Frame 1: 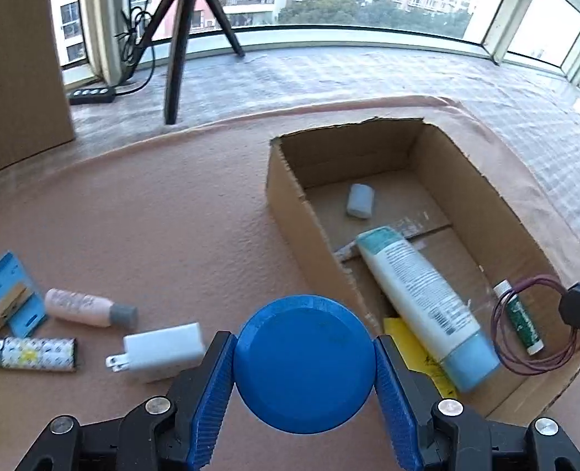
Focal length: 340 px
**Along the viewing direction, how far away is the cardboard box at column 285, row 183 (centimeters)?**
About 23.3 centimetres.

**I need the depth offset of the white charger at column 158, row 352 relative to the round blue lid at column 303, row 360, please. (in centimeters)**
It's 6.8 centimetres farther away.

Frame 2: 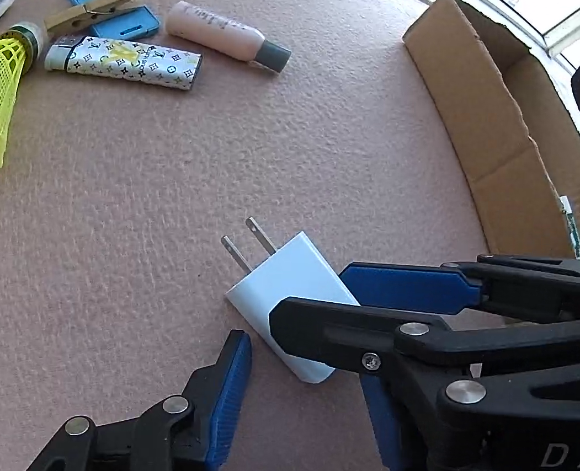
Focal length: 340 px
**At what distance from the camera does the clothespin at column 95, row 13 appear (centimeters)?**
Its depth is about 13.1 centimetres.

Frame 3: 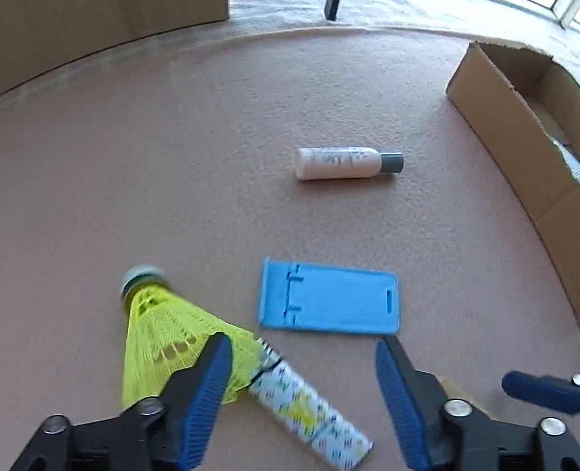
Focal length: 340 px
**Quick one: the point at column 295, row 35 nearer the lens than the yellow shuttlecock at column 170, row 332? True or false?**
False.

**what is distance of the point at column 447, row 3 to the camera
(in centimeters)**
42.5 centimetres.

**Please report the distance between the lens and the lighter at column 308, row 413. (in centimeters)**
14.6 centimetres from the camera.

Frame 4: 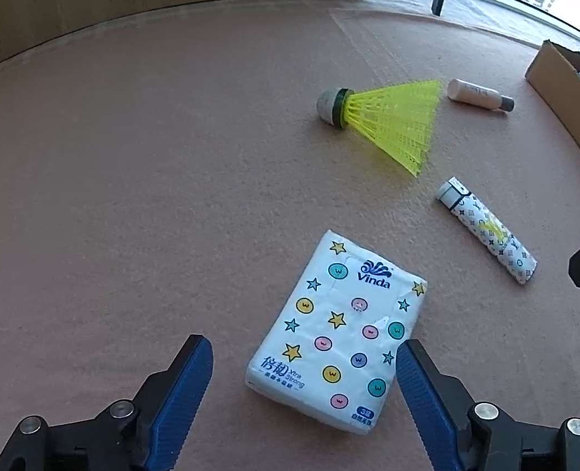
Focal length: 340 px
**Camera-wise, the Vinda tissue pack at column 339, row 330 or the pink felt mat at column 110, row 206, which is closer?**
The Vinda tissue pack is closer to the camera.

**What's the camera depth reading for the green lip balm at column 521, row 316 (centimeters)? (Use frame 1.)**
It's roughly 23.1 centimetres from the lens.

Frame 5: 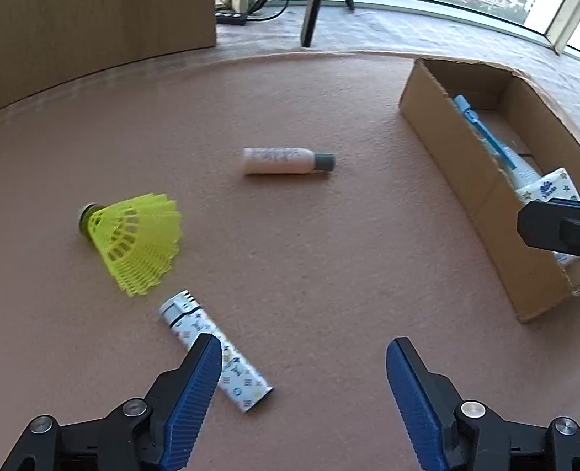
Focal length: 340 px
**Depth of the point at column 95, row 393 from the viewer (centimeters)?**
16.8 centimetres from the camera.

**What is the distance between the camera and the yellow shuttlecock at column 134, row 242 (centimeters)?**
Close to 21.1 centimetres.

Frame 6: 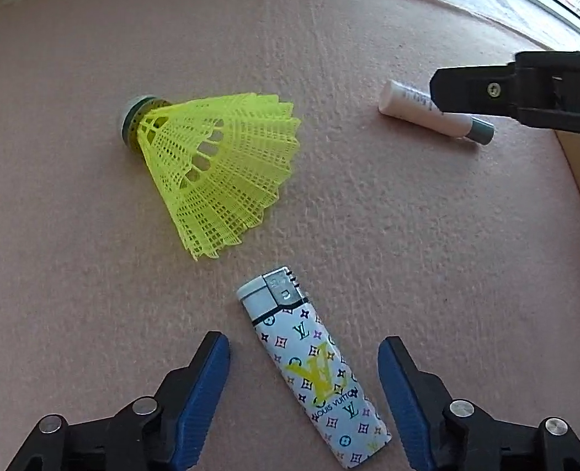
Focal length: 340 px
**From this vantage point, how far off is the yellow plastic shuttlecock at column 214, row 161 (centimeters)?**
I'd estimate 14.3 centimetres.

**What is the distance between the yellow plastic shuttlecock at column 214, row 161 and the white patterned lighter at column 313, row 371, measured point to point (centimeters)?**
The distance is about 9.5 centimetres.

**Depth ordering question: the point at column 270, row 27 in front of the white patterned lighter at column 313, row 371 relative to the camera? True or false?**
False.

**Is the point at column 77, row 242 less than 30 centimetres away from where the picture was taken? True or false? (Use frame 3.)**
True.

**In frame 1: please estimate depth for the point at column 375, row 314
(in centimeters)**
The camera is 23.8 centimetres from the point at column 375, row 314.

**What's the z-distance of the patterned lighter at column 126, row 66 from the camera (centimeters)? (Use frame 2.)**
The patterned lighter at column 126, row 66 sits about 13.3 centimetres away.

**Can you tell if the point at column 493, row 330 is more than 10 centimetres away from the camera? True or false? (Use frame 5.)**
True.

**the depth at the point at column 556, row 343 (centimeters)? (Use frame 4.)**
Somewhere near 15.8 centimetres.

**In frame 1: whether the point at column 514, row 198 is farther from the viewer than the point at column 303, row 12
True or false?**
False.

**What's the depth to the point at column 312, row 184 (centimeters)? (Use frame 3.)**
Estimated at 21.7 centimetres.

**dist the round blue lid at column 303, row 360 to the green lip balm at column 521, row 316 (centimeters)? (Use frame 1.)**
22.9 centimetres

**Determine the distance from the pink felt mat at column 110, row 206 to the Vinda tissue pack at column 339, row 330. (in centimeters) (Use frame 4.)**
14.4 centimetres

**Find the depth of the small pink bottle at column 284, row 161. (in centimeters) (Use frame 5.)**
About 25.5 centimetres.

